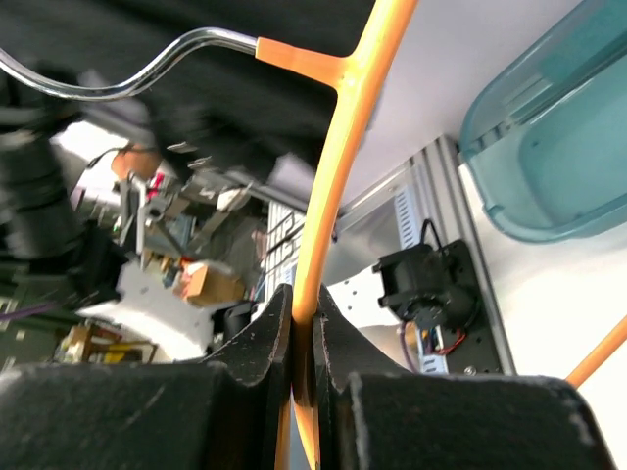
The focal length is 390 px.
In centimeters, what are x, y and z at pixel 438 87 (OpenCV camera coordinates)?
(19.0, -22.9, 58.0)

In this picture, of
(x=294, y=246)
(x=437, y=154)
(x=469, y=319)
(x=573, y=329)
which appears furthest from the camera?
(x=294, y=246)

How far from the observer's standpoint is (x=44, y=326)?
168.25 inches

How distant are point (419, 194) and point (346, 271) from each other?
21.5 cm

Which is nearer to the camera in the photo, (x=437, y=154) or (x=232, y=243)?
(x=437, y=154)

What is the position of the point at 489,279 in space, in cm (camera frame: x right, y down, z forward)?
(23.6, 5.5, 51.1)

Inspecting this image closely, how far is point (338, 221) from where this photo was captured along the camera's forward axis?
0.84 m

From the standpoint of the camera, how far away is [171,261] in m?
3.75

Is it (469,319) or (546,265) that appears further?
(469,319)

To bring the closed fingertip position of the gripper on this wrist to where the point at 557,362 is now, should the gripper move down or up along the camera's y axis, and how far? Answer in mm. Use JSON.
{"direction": "down", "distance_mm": 115}

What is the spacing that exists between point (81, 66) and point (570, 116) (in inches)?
21.35

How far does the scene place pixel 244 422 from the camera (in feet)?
0.13

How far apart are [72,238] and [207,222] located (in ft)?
10.90

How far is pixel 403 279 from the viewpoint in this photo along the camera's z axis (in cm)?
43.7

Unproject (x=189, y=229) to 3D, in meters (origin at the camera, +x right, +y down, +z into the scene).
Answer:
(-1.184, -0.083, 3.669)

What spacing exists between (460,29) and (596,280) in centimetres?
35.0

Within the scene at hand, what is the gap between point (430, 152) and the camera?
2.219ft

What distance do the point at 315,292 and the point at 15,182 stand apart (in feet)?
0.95

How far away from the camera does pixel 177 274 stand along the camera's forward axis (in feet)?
11.03

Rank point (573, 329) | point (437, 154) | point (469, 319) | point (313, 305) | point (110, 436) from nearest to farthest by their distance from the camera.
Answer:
point (110, 436)
point (313, 305)
point (573, 329)
point (469, 319)
point (437, 154)

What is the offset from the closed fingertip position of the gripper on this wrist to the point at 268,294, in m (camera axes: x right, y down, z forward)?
(-0.112, 0.126, 0.852)

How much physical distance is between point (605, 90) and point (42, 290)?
25.77 inches

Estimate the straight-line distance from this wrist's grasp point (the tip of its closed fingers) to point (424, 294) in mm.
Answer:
300

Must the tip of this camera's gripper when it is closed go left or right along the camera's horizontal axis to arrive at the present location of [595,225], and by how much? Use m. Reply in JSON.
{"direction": "right", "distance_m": 0.280}

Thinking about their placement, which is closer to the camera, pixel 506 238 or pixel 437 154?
pixel 506 238

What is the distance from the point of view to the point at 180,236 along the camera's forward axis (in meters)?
3.62

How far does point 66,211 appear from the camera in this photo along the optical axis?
32.4 centimetres
